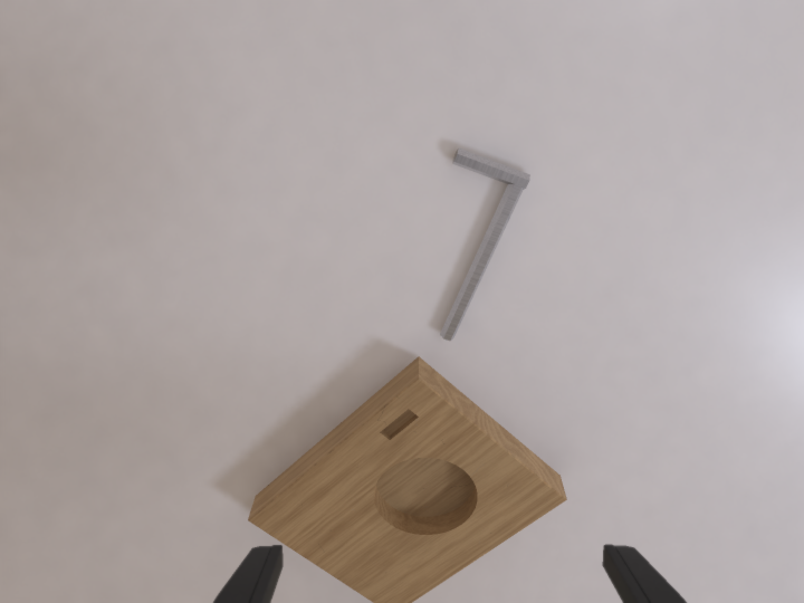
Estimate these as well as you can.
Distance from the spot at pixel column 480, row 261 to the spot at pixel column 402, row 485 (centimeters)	10.8
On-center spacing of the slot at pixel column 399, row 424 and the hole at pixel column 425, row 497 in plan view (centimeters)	3.9
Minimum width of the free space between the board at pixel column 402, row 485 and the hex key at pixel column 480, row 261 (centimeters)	1.4
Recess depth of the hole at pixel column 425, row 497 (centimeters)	1.0
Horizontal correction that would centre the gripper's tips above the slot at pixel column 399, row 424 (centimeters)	6.3
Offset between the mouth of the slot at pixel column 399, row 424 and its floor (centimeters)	0.3
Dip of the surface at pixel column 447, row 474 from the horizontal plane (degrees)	0
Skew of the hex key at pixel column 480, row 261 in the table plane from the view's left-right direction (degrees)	70
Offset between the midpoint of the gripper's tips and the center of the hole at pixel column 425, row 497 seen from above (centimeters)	9.9
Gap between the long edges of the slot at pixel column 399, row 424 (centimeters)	0.5
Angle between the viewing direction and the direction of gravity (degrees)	27
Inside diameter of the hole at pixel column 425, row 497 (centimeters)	4.2
